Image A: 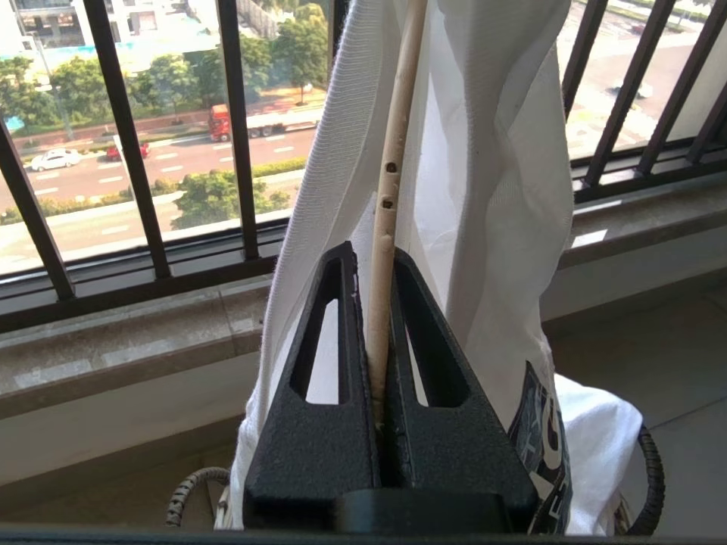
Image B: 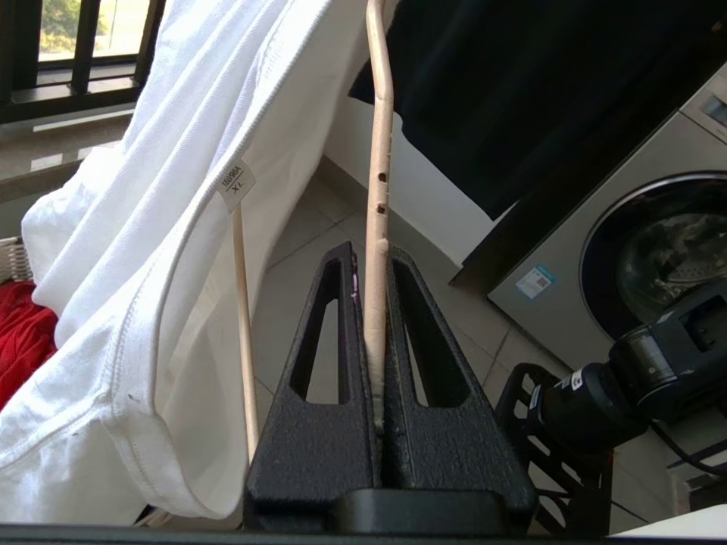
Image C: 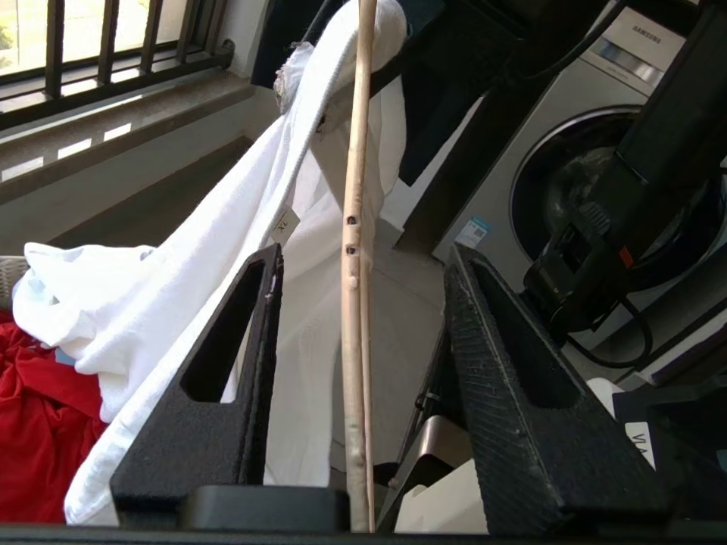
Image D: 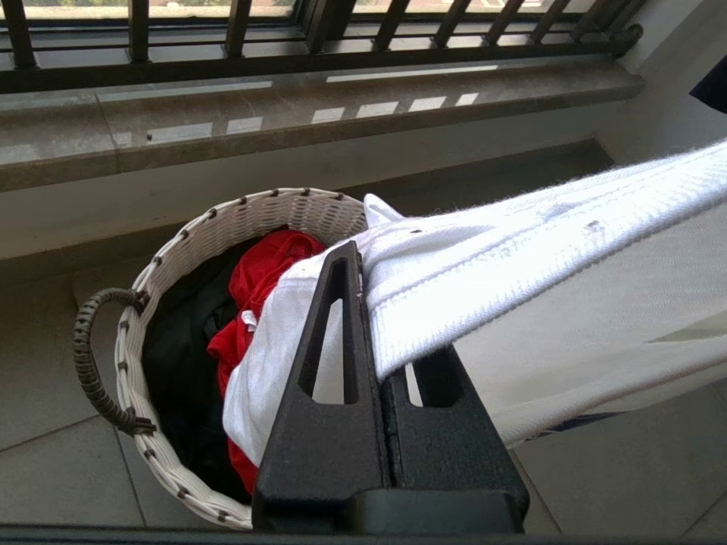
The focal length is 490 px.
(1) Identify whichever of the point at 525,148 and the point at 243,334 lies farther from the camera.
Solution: point at 525,148
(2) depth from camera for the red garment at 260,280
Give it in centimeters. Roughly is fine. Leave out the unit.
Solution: 53
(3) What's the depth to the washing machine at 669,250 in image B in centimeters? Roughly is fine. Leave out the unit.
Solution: 129
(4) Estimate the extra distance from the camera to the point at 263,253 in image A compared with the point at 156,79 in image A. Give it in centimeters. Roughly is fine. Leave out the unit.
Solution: 16
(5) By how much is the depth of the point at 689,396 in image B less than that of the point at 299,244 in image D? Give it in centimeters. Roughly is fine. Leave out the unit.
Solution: 13
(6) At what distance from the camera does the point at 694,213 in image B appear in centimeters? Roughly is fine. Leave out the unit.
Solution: 122
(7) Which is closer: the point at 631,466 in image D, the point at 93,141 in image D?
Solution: point at 93,141 in image D
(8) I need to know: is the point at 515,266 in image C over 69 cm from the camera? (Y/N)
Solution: Y.
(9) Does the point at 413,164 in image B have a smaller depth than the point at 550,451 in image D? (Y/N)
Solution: N.
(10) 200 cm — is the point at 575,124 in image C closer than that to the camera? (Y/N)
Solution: Y.
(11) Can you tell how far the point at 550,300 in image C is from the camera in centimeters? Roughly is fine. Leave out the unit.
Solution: 55
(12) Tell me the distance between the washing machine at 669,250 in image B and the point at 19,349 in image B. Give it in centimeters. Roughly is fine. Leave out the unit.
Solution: 138
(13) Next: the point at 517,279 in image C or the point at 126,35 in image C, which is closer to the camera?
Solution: point at 126,35 in image C
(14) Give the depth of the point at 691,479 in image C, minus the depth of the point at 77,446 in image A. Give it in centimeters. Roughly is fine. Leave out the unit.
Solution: -45
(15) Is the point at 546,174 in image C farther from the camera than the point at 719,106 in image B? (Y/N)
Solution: Y.
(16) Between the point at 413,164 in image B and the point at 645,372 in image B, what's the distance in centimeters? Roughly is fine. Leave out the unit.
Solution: 100
